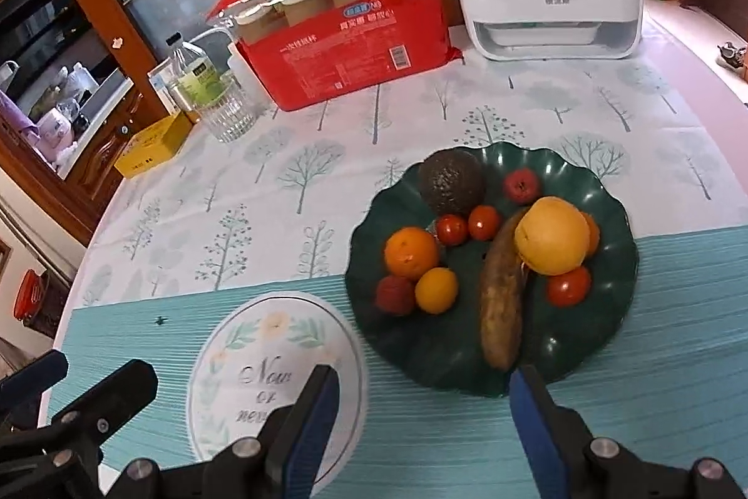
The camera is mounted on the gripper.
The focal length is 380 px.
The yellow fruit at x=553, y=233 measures 2.0 inches across.
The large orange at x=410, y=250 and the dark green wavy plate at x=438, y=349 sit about 3.2 inches from each other.
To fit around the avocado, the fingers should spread 2.3 inches.
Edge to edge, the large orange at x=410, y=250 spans 1.8 inches.
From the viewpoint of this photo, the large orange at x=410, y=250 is 11.9 inches away.
